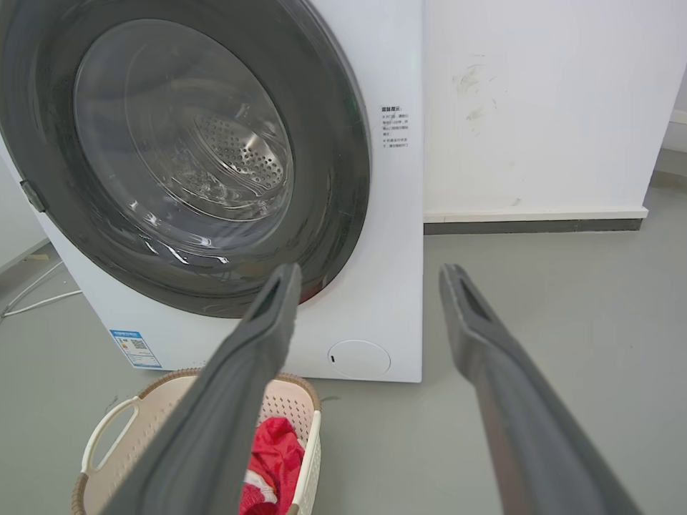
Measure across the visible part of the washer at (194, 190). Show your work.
True size ≈ 55.3 cm
Opposite edges: (21, 190), (421, 190)
Apparent size = 421 - 21 = 400 px
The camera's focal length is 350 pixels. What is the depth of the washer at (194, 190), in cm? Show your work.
Distance = focal length × true size / apparent size = 350 × 55.3 / 400 = 48.4 cm
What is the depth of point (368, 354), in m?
0.639
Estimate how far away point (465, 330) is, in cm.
8.5
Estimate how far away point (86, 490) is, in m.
0.438
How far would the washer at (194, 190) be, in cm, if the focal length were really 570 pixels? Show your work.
Distance = focal length × true size / apparent size = 570 × 55.3 / 400 = 78.8 cm
